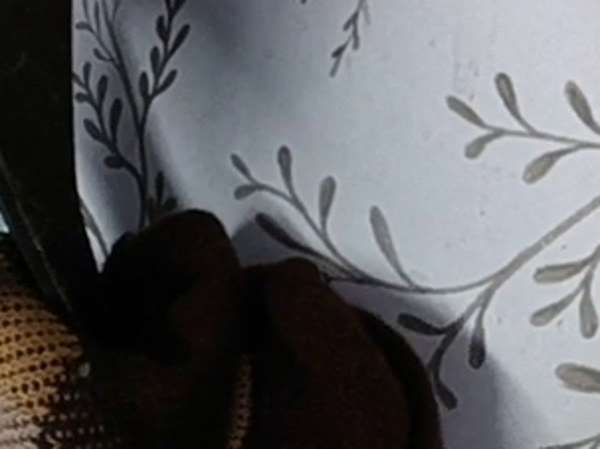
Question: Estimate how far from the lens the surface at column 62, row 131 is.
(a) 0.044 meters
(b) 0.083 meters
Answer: b

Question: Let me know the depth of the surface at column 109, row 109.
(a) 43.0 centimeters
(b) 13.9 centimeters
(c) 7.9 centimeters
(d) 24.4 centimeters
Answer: b

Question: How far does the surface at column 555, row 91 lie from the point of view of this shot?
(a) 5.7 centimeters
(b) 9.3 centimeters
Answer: b

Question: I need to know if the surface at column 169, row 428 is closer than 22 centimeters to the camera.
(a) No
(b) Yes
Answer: b

